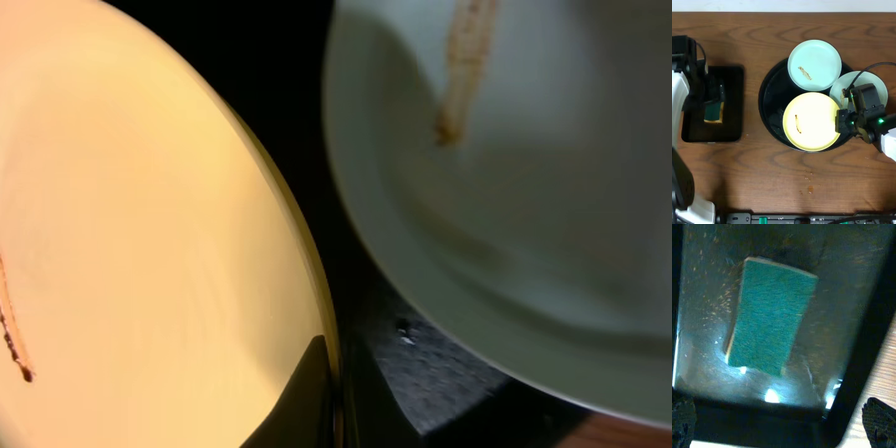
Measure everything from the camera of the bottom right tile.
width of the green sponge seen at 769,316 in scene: 4.9 cm.
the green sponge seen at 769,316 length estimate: 8.7 cm.
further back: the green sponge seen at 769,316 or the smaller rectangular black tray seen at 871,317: The smaller rectangular black tray.
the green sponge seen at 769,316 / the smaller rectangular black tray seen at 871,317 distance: 9.5 cm.
